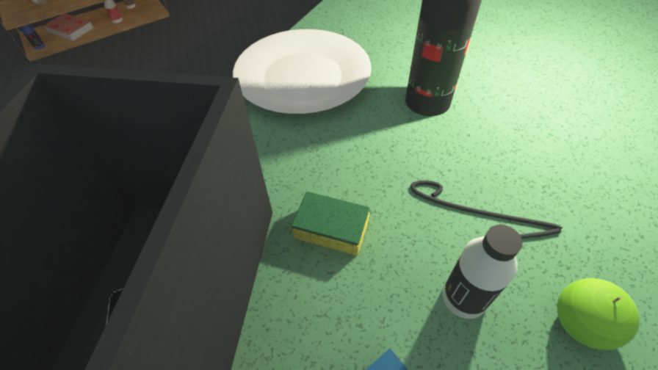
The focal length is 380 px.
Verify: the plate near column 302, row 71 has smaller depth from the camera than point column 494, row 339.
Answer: no
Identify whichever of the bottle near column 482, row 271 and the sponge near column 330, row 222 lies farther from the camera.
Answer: the sponge
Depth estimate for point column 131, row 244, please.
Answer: approximately 48.9 cm
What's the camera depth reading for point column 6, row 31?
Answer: approximately 165.9 cm
